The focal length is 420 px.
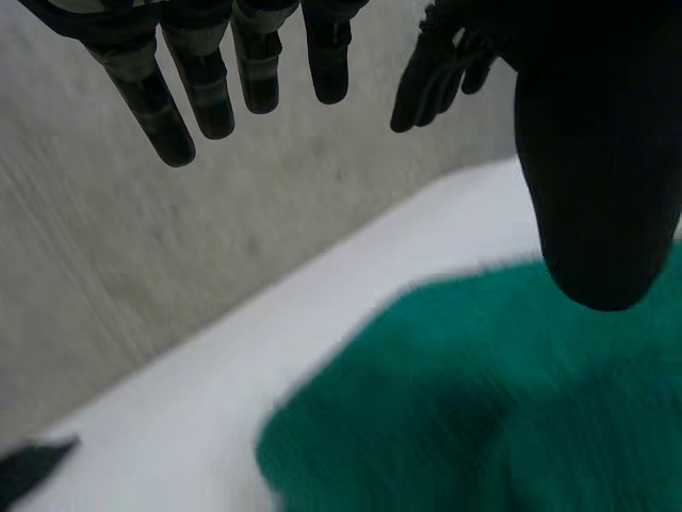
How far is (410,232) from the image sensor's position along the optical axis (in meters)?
0.584

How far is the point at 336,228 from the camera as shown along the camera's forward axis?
2.382ft

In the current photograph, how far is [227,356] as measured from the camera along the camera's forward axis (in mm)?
450

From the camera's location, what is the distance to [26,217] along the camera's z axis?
488mm

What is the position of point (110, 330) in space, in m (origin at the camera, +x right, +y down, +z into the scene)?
(-0.298, 0.091, 0.534)

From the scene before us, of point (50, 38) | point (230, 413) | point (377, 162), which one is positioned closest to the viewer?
point (230, 413)

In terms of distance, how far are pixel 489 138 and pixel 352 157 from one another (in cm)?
39.6

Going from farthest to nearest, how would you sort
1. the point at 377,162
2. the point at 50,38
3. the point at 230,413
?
the point at 377,162
the point at 50,38
the point at 230,413

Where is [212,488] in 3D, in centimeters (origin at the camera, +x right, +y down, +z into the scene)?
(-7.8, 13.8, 25.0)

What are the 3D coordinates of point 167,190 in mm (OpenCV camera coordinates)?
(-241, -96, 576)

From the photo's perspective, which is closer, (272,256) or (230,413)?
(230,413)

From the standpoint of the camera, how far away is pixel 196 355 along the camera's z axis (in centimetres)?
50.5

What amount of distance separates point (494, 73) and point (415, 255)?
70.9 cm

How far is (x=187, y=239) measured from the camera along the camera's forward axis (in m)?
0.588

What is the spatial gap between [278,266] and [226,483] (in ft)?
1.427

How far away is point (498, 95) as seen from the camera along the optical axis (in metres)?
0.976

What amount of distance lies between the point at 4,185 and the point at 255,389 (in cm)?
39.5

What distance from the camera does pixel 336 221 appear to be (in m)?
0.726

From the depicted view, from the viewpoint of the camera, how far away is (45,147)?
49.9 centimetres

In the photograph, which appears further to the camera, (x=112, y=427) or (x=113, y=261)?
(x=113, y=261)

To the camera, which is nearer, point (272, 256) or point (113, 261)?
point (113, 261)

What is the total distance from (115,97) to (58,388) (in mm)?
373

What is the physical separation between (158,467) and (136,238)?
1.115 feet
